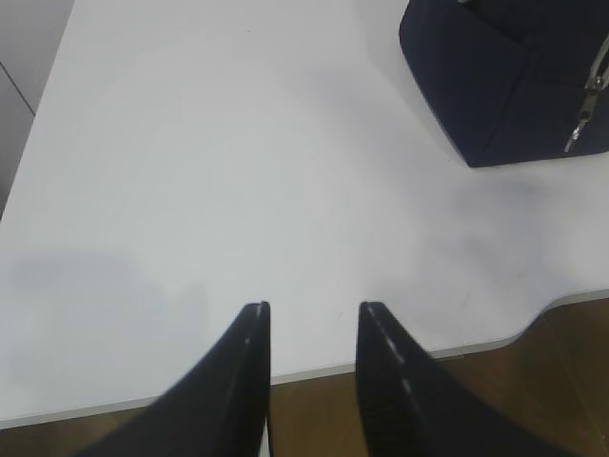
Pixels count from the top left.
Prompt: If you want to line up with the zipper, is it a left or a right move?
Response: Right.

